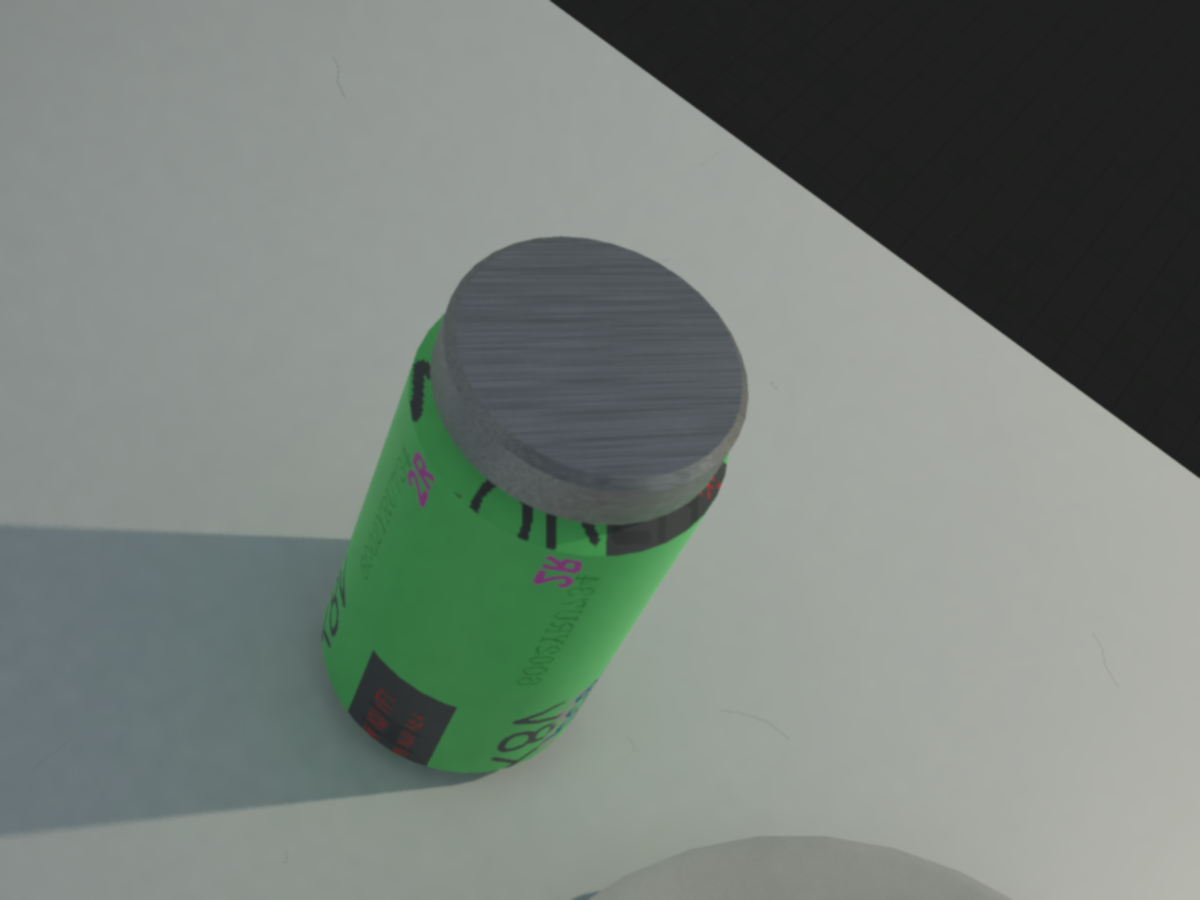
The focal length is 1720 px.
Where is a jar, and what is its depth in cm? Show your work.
Pixel: (529, 499)
Opposite edges: (392, 421), (654, 590)
Span in the image = √((654 − 392)² + (590 − 421)²) = 312 px
Real span ≈ 6.3 cm
Depth = focal length × real span ÷ span in the image = 1720 × 6.3 ÷ 312 = 34.7 cm
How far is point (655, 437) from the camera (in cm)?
31.9
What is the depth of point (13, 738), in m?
0.380
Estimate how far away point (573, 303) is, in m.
0.331
